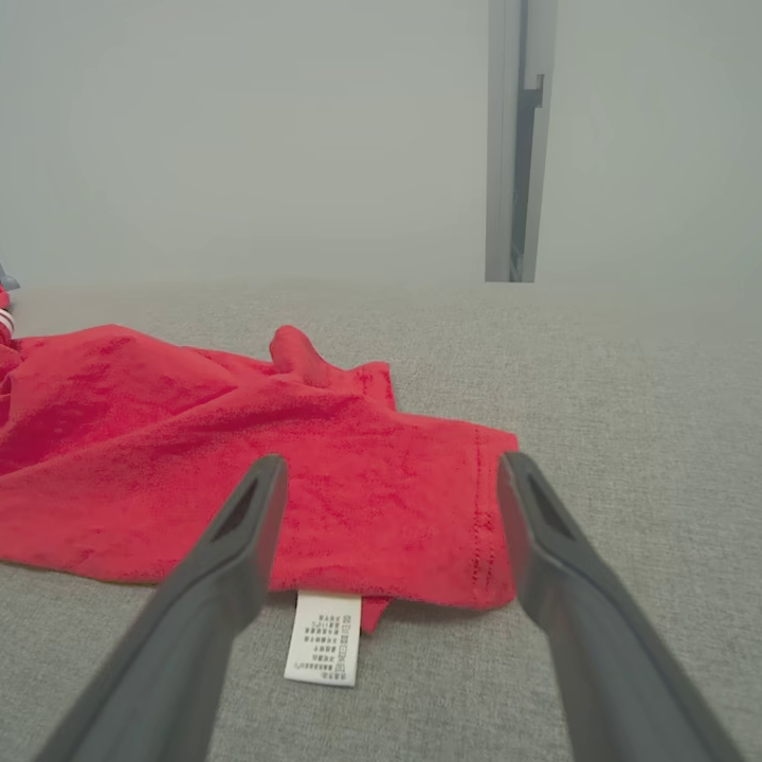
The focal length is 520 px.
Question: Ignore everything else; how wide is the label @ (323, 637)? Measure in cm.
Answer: roughly 2.3 cm

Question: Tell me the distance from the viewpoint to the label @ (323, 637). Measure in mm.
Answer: roughly 173 mm

